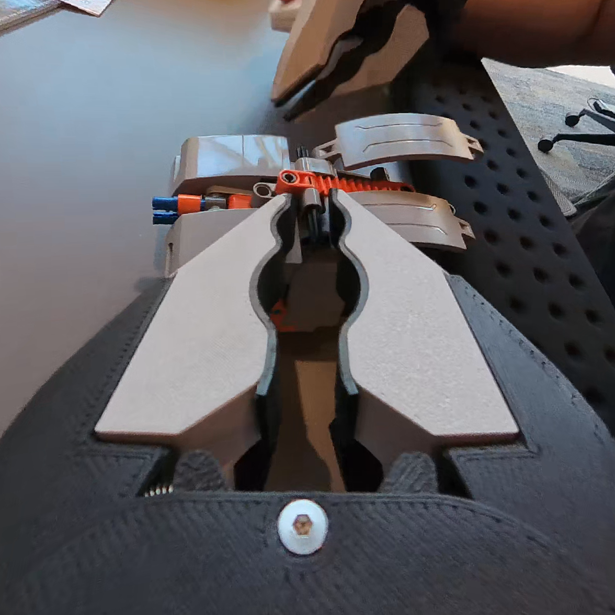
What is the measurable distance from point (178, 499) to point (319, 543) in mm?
18

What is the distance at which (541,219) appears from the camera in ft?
0.836

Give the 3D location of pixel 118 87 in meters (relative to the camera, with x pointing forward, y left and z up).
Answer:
(0.233, 0.112, 0.133)

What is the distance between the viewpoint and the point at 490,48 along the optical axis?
1.083ft

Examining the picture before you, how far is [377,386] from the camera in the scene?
7.4 centimetres

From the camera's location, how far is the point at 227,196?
0.152m

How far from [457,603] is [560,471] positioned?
0.025m

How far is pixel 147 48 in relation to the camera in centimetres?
25.7

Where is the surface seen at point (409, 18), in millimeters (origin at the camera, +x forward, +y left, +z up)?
(198, -55, 154)

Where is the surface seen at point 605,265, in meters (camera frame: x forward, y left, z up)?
(0.292, -0.211, 0.033)

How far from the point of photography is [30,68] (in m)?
0.221

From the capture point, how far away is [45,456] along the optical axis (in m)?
0.067

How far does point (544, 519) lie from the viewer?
0.195ft

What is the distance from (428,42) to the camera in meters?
0.216
